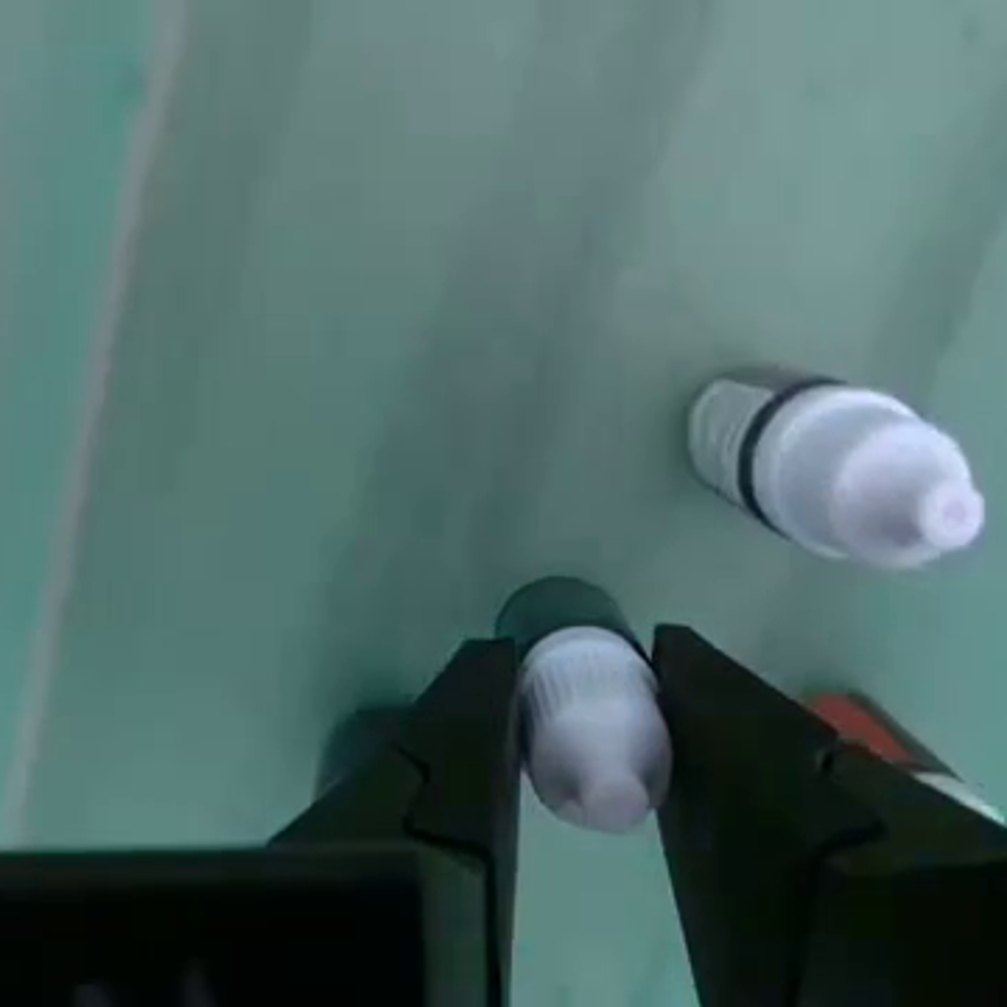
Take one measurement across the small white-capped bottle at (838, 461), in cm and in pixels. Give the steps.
True span ≈ 1.7 cm
Endpoints: (814, 553), (857, 391)
Apparent span = sqrt((857 - 814)^2 + (553 - 391)^2) = 168 px
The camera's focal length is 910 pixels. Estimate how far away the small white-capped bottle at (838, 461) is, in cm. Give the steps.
Depth = focal length * true span / apparent span = 910 * 1.7 / 168 = 9.2 cm
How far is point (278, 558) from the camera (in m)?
0.123
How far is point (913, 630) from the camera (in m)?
0.139
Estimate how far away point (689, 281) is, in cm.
12.1
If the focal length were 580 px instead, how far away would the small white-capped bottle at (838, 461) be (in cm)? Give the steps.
Depth = focal length * true span / apparent span = 580 * 1.7 / 168 = 5.9 cm
